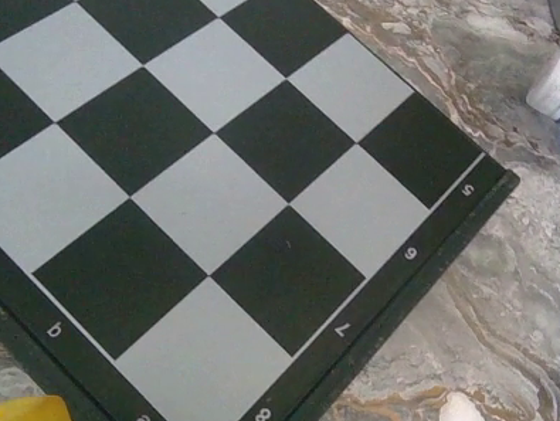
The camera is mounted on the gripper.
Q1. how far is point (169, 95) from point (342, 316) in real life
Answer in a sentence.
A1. The real-world distance between point (342, 316) and point (169, 95) is approximately 106 millimetres.

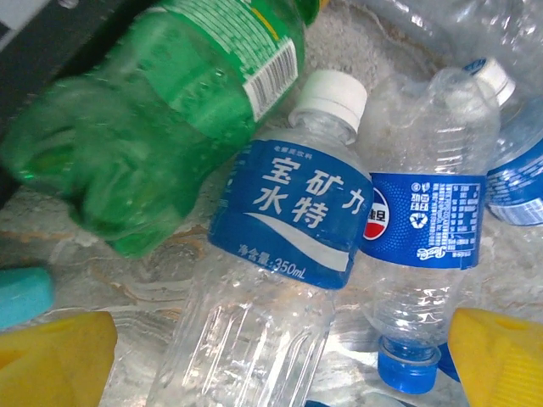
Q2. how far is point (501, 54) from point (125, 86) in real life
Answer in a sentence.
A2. The real-world distance between point (125, 86) and point (501, 54) is approximately 193 millimetres.

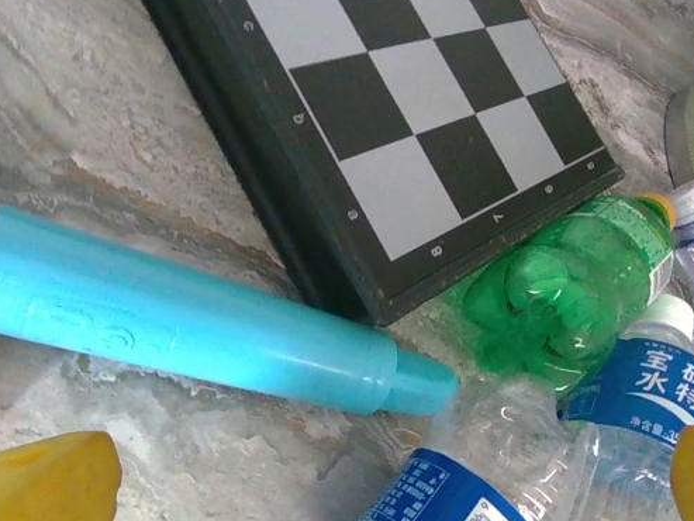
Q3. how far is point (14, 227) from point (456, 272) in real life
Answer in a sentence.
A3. The real-world distance between point (456, 272) and point (14, 227) is approximately 142 millimetres.

